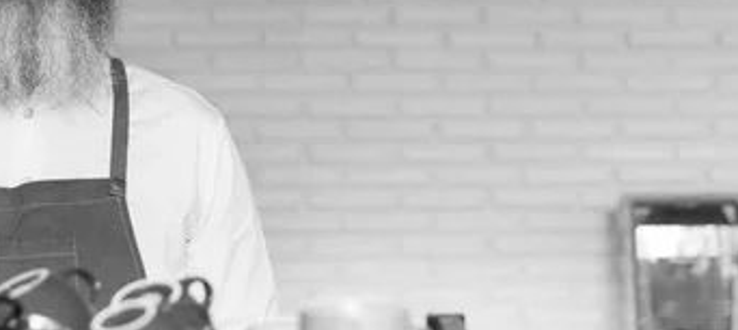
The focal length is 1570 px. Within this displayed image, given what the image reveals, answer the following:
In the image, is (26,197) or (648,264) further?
(648,264)

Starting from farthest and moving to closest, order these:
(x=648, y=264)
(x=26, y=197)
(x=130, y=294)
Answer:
(x=648, y=264), (x=26, y=197), (x=130, y=294)

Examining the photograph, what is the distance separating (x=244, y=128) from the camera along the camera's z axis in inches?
178

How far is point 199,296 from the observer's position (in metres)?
1.69

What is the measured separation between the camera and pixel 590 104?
4.56m

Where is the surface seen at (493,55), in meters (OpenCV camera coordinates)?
(0.36, -0.32, 4.54)

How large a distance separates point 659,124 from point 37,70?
7.40 feet

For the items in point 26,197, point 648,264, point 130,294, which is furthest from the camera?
point 648,264

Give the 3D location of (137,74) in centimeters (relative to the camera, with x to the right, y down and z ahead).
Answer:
(-44, -17, 301)

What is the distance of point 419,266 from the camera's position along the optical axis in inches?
178

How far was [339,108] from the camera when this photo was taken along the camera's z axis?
455 centimetres

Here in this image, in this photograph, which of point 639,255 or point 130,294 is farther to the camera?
point 639,255

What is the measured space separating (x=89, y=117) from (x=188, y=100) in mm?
207

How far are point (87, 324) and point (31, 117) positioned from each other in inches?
50.0

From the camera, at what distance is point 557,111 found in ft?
14.9

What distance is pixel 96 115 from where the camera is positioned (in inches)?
113

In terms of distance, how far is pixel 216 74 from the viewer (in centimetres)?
453

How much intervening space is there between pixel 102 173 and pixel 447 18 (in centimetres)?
191

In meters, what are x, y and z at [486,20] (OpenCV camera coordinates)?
(0.34, -0.42, 4.54)

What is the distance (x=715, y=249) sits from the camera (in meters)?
4.16

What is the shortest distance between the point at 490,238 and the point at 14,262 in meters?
2.12

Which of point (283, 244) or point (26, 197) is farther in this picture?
point (283, 244)

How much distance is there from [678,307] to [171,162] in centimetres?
178
